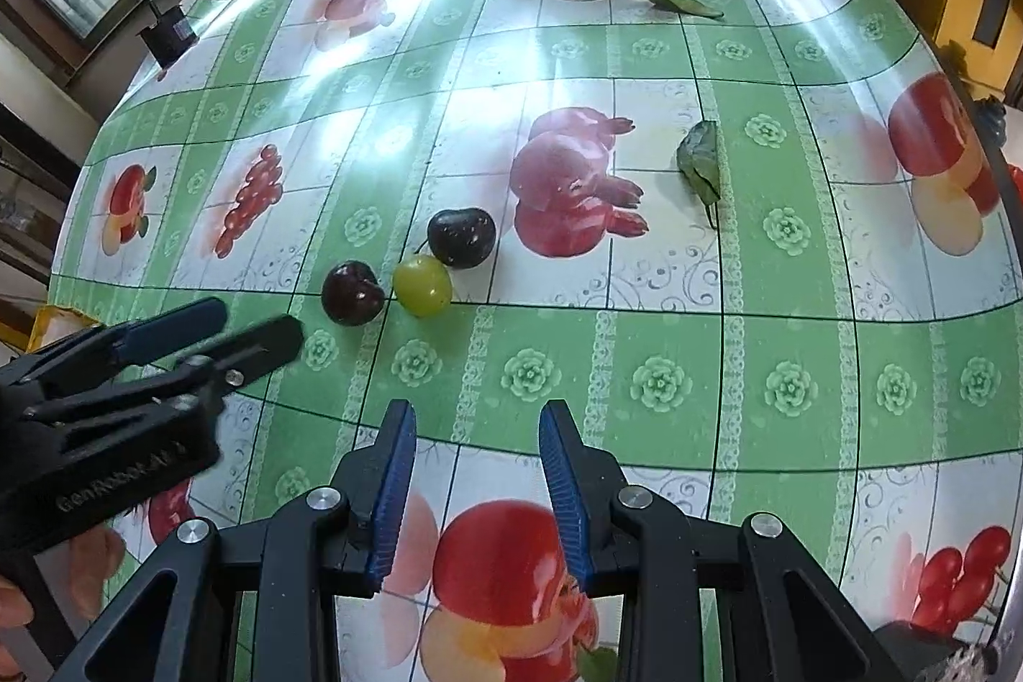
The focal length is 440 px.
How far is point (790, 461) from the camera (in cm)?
11.9
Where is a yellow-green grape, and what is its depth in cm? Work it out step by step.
Pixel: (420, 275)
Edge pixels: (408, 256), (436, 312)
Span in pixels = sqrt((436 - 408)^2 + (312 - 256)^2) = 63 px
Actual span ≈ 2.6 cm
Depth = focal length * actual span / span in pixels = 440 * 2.6 / 63 = 18.2 cm
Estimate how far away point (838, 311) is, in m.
0.130
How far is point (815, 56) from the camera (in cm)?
16.8
